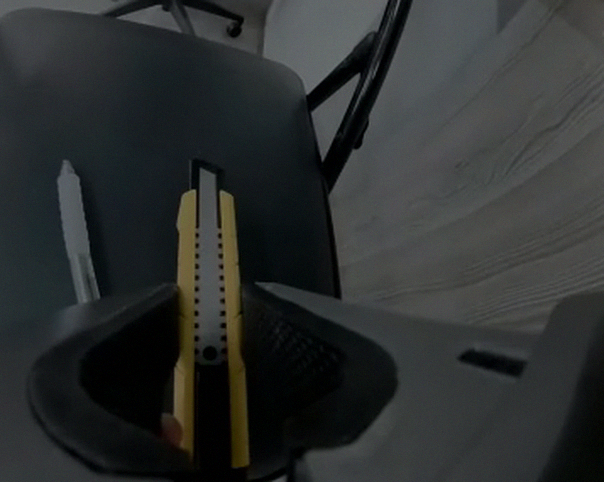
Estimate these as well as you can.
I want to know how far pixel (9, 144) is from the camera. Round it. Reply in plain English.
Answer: The estimated depth of pixel (9, 144) from the camera is 8 cm.
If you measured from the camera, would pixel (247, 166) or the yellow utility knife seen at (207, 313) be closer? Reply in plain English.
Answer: Of pixel (247, 166) and the yellow utility knife seen at (207, 313), the lower depth value goes to the yellow utility knife seen at (207, 313).
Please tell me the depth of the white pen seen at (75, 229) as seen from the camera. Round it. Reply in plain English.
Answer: Judging by eye, the white pen seen at (75, 229) is 11 cm from the camera.
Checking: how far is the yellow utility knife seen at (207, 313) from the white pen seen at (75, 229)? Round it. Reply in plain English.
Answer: Straight-line distance, the yellow utility knife seen at (207, 313) to the white pen seen at (75, 229): 9 cm.
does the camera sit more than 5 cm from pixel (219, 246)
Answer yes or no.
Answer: Yes.
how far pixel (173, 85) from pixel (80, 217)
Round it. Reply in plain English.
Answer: In the real scene, pixel (173, 85) and pixel (80, 217) are separated by 15 cm, point to point.
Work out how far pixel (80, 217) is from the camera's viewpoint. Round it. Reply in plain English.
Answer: The image puts pixel (80, 217) at a depth of 11 cm.
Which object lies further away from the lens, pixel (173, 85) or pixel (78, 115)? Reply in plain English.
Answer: Of the two, pixel (173, 85) and pixel (78, 115), the farther is pixel (173, 85).
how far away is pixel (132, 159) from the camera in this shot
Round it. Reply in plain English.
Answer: In this image, the depth of pixel (132, 159) is roughly 14 cm.
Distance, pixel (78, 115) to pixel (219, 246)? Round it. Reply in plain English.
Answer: The real-world distance between pixel (78, 115) and pixel (219, 246) is approximately 15 cm.
